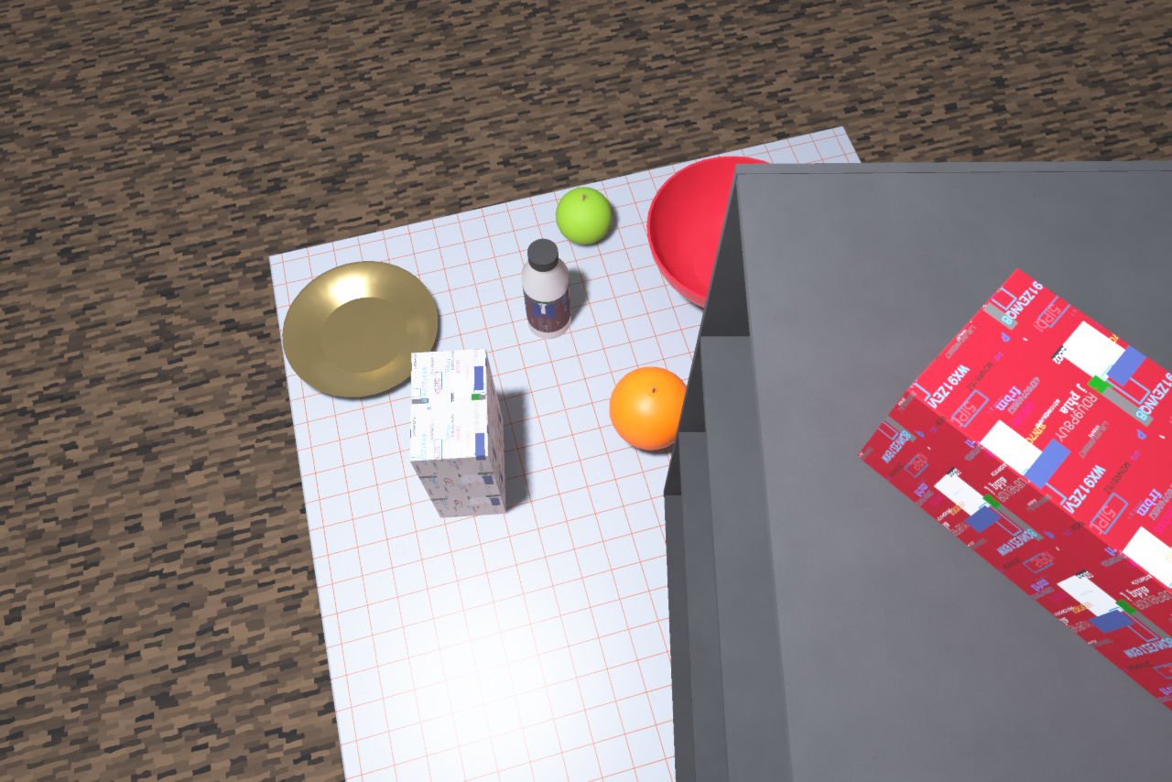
### Has the surface at x=320, y=180 got more than 85 cm of space between it and the camera?
a) No b) Yes
b

### Can you tell how far the box @ x=457, y=432 is from the camera?
a) 36.0 cm b) 17.3 cm c) 74.8 cm
c

### The plate @ x=359, y=328 — depth?
a) 97.4 cm b) 139.7 cm
a

### Depth reading at the bottle @ x=546, y=290?
a) 11.0 cm b) 22.1 cm c) 88.2 cm d) 44.1 cm
c

### What is the direct line distance between the box @ x=457, y=432 and the plate @ x=359, y=328?
a) 28.5 cm b) 15.4 cm
a

### The surface at x=347, y=76 is how far from the camera?
a) 1521.2 cm b) 195.9 cm c) 387.9 cm d) 768.2 cm
b

